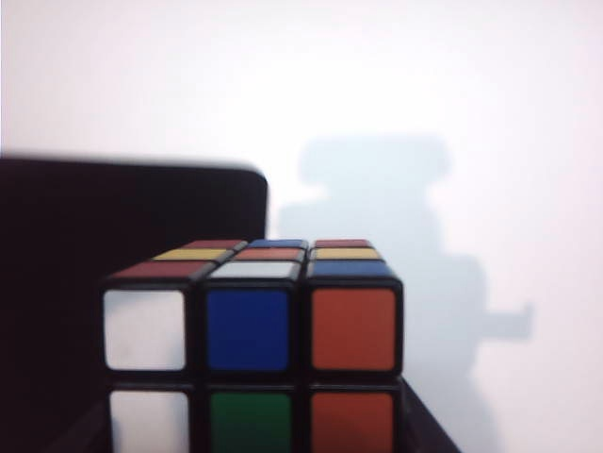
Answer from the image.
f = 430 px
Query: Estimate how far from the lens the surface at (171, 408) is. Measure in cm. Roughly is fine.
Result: around 8 centimetres
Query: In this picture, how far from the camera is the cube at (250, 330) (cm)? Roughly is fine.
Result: around 8 centimetres
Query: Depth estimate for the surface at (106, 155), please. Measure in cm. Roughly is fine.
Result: around 26 centimetres
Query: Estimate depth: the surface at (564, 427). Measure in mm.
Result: around 240 millimetres
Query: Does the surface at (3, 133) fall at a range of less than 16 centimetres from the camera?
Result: no
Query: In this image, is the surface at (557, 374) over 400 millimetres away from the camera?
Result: no
